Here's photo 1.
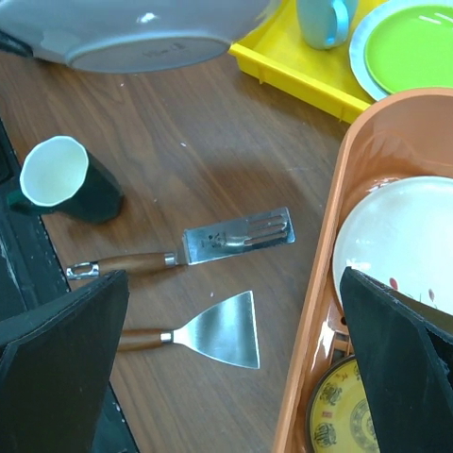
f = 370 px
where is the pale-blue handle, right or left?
right
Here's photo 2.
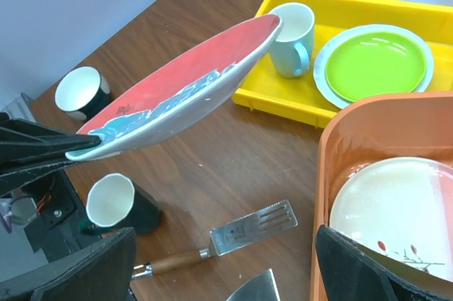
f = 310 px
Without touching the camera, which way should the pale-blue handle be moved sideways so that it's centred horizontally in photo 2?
left
